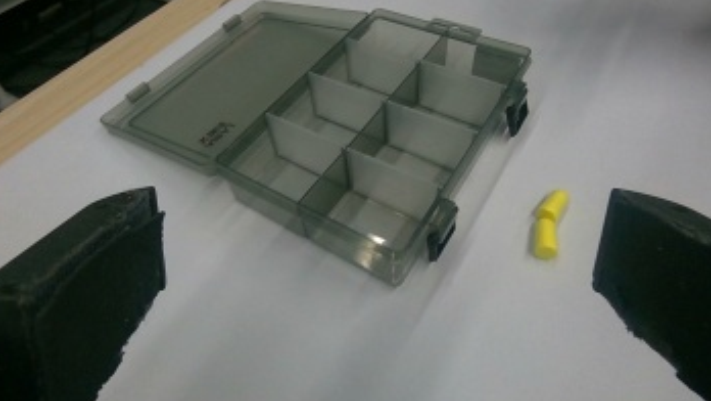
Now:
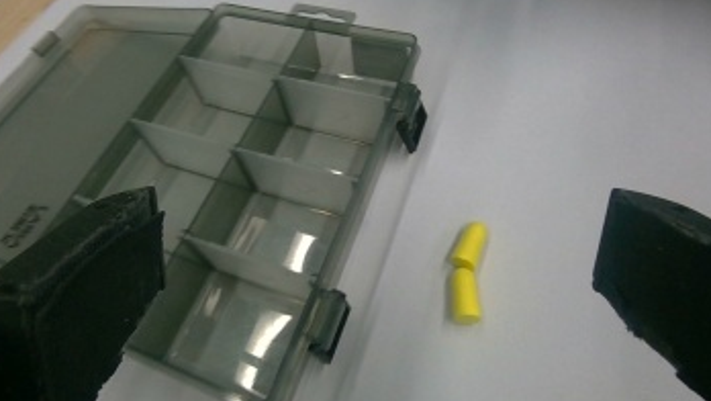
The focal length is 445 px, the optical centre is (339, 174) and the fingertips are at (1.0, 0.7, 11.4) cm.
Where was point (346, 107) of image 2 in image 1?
[468, 92]
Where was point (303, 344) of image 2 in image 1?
[427, 229]
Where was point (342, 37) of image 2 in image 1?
[469, 45]
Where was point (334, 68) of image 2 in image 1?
[456, 68]
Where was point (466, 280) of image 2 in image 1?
[548, 226]
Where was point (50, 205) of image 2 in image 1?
[236, 124]
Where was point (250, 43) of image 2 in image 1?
[393, 41]
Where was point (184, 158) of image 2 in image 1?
[335, 110]
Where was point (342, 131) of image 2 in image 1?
[457, 114]
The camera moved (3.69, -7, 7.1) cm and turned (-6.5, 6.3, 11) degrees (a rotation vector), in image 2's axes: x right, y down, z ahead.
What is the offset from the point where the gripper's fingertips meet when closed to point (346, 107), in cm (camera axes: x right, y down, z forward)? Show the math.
In image 1: (468, 92)
Lens distortion: small
With the camera's turn undone = (468, 92) rotated by (6.5, -6.3, -11) degrees = (397, 22)
Parallax in y = 22 - 107 = -85 px
Pixels from centre = 22 - 174 = -152 px
Depth = (focal length × move down - pixels from centre × move ahead) / parallax = (445 × (-7) - (-152) × 7.1) / (-85) = (-3115 - (-1079.2)) / (-85) = -2035.8 / (-85) = 24.0 cm
Right of the camera = (x - centre x) × depth / focal length = (346 - 339) × 24.0 / 445 = 0.4 cm
Down from the camera = (y - centre y) × depth / focal length = (107 - 174) × 24.0 / 445 = -3.6 cm
From the fingertips = (right, down, depth) - fingertips = (0.4, -3.6, 24.0) - (1.0, 0.7, 11.4) = (-0.6, -4.3, 12.6) cm
Would the fingertips close on that exact spot? no
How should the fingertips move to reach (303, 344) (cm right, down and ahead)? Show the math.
In image 1: (427, 229)
Lens distortion: small
With the camera's turn undone = (427, 229) rotated by (6.5, -6.3, -11) degrees = (381, 165)
Parallax in y = 165 - 344 = -179 px
Pixels from centre = 165 - 174 = -9 px
Depth = (focal length × move down - pixels from centre × move ahead) / parallax = (445 × (-7) - (-9) × 7.1) / (-179) = (-3115 - (-63.9)) / (-179) = -3051.1 / (-179) = 17.0 cm
Right of the camera = (x - centre x) × depth / focal length = (303 - 339) × 17.0 / 445 = -1.4 cm
Down from the camera = (y - centre y) × depth / focal length = (344 - 174) × 17.0 / 445 = 6.5 cm
From the fingertips = (right, down, depth) - fingertips = (-1.4, 6.5, 17.0) - (1.0, 0.7, 11.4) = (-2.4, 5.8, 5.6) cm
Would the fingertips close on that exact spot? no
